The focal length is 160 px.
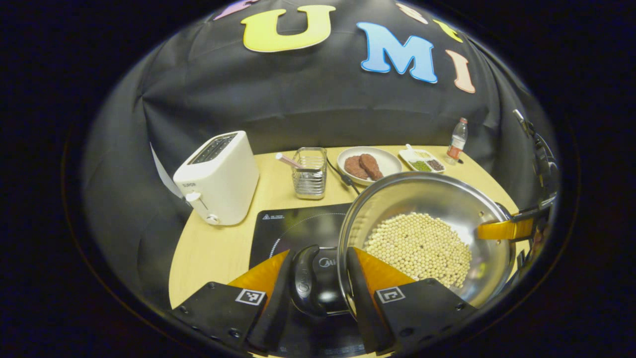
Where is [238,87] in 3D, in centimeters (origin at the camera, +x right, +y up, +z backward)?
(-25.8, 34.7, -38.3)

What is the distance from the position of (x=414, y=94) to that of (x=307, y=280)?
64.0 centimetres

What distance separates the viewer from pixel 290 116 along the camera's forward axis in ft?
1.61

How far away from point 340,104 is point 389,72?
0.729 ft

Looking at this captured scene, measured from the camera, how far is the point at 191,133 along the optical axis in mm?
446

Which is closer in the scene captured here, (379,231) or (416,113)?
(379,231)

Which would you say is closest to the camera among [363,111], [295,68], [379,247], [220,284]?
[220,284]

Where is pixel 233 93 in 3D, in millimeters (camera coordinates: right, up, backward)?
(-278, 329, -393)

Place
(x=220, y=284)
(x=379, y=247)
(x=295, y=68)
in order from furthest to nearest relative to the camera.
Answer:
(x=295, y=68) > (x=379, y=247) > (x=220, y=284)

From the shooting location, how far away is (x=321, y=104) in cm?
47.3

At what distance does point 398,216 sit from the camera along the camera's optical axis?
0.21 meters

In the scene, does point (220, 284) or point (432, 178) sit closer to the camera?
point (220, 284)

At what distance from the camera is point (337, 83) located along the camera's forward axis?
423 millimetres

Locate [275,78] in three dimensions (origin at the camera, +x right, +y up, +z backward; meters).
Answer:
(-0.133, 0.368, -0.389)

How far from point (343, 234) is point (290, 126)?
1.574 feet

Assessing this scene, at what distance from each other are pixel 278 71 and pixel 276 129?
0.764ft

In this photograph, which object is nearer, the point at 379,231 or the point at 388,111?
the point at 379,231

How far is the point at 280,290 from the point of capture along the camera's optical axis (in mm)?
74

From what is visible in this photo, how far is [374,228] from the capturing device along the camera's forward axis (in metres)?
0.19

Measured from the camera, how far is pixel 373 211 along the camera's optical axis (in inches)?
7.60

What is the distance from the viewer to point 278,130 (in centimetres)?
52.2

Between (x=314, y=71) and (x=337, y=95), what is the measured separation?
123 millimetres

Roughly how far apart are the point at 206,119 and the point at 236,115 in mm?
122
